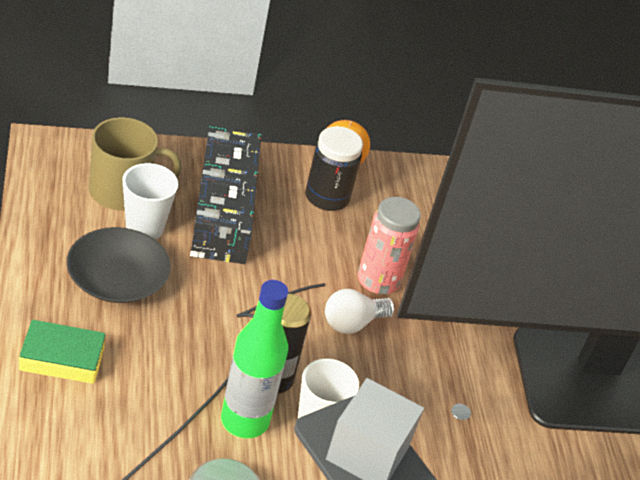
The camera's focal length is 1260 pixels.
camera to the box near x=227, y=196 distance pls
Reply in plain English. Answer: That's 1.71 metres.
For this image, is the camera closer to the sponge near x=62, y=351 or not, when compared with the mug near x=121, y=145? Return a boolean. Answer: true
what is distance of the coin near x=461, y=412 to the camera
Reply in plain English. Answer: It's 1.60 metres away.
I'd like the distance from the camera to pixel x=436, y=318. Reply in plain English. Answer: Its depth is about 1.57 metres.
Let me know the depth of pixel x=509, y=296. Reply in plain English. Answer: Around 1.54 metres.
What depth would a depth sensor at the camera report for pixel x=332, y=134? Reply in plain English. Answer: Around 1.77 metres.
